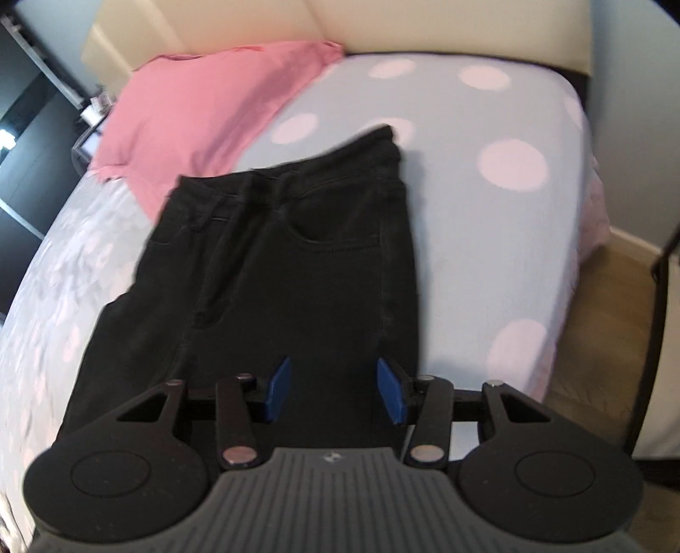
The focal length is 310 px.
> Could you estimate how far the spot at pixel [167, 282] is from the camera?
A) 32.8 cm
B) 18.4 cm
A)
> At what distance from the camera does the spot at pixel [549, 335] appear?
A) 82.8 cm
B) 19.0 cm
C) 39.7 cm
B)
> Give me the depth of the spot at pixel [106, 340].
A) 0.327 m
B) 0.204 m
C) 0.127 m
A)
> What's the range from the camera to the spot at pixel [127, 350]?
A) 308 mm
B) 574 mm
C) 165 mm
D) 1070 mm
A)
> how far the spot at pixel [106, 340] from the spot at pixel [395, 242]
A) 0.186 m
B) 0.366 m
B)
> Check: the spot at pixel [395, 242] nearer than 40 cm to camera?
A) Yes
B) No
A)
